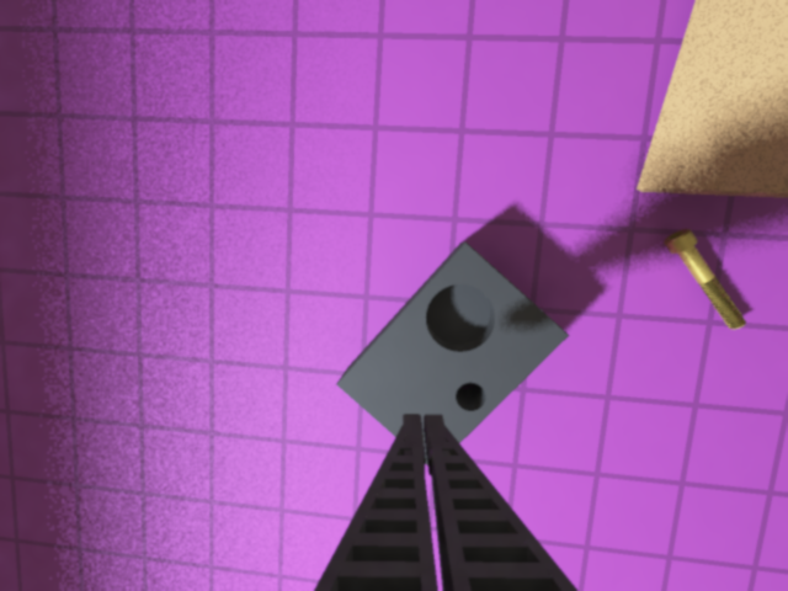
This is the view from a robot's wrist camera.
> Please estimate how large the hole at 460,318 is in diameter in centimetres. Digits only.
3
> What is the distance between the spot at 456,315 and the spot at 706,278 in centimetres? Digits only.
13
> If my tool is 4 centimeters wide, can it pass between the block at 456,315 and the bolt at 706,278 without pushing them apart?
yes
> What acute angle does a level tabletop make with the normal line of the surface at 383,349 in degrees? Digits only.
90
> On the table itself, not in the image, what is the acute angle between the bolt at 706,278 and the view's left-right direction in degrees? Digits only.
54
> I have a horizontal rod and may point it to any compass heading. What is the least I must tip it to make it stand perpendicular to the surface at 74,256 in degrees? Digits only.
90
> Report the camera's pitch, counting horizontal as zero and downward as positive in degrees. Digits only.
81
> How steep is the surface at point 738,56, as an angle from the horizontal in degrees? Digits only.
47
